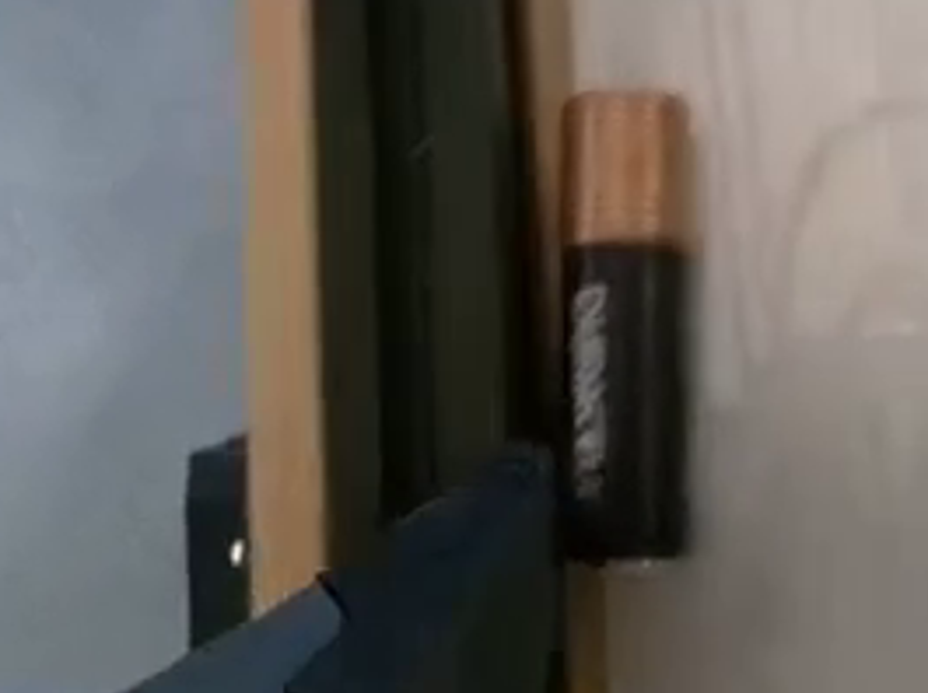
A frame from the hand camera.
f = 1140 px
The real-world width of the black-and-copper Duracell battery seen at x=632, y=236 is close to one centimetre.
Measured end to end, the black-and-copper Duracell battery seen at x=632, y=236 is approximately five centimetres.
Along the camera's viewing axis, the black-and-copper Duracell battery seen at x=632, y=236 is eleven centimetres out.
